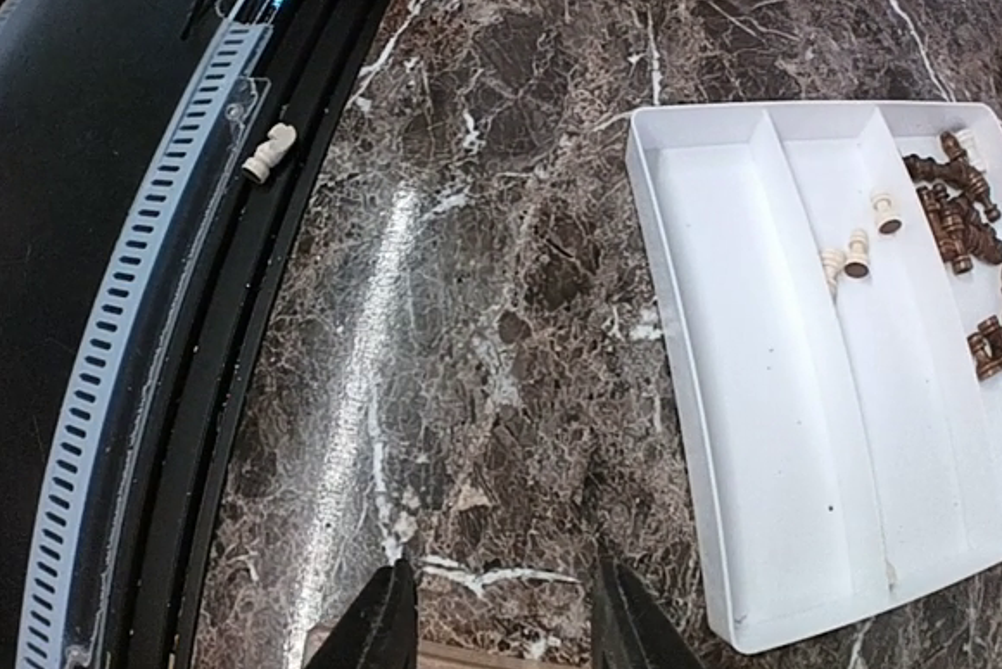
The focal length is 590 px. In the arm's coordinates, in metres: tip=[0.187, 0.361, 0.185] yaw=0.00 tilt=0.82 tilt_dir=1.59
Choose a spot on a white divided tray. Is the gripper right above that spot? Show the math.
White divided tray: at (866, 476)
Where the gripper would land: (513, 542)
Gap right in the image ≈ 0.166 m
Gap up in the image ≈ 0.018 m
Image right, in the arm's axes = (cos(yaw), sin(yaw)) = (cos(0.00), sin(0.00)) = (1.000, 0.000)
Image up, in the arm's axes = (-sin(yaw), cos(yaw)) = (0.000, 1.000)
Move = gap right × image right + gap up × image up = 0.166 × (1.000, 0.000) + 0.018 × (0.000, 1.000) = (0.166, 0.018) m
Goal = tip + move = (0.187, 0.361) + (0.166, 0.018) = (0.353, 0.379) m
Distance to move = √(0.166² + 0.018²) = 0.167 m
Lined up (within 0.02 m)? 0.167 ≥ 0.02, so no
